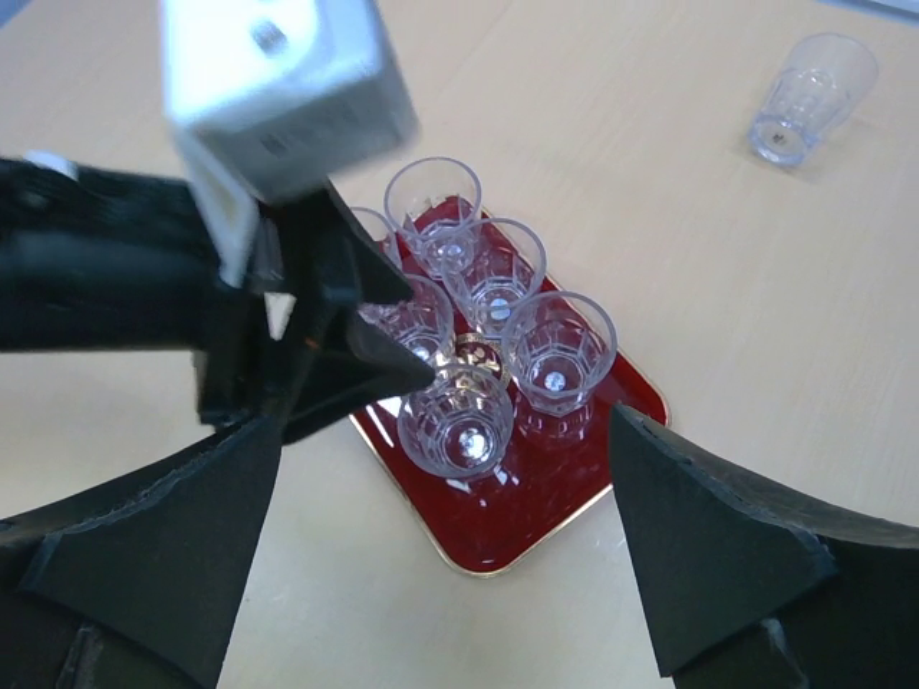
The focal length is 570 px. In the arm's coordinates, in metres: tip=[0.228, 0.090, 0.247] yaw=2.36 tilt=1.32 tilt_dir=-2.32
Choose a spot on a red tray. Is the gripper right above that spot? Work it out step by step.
Red tray: at (483, 523)
Where the gripper would land: (501, 534)
Gap right in the picture ≈ -0.011 m
Gap up in the picture ≈ 0.007 m
Picture right, in the arm's axes = (cos(yaw), sin(yaw)) = (cos(2.36), sin(2.36)) = (-0.710, 0.704)
Picture up, in the arm's axes = (-sin(yaw), cos(yaw)) = (-0.704, -0.710)
Move = gap right × picture right + gap up × picture up = -0.011 × (-0.710, 0.704) + 0.007 × (-0.704, -0.710) = (0.003, -0.013) m
Goal = tip + move = (0.228, 0.090) + (0.003, -0.013) = (0.231, 0.077) m
Distance to move = √(0.003² + (-0.013)²) = 0.013 m
Lined up (within 0.02 m)? 0.013 < 0.02, so yes
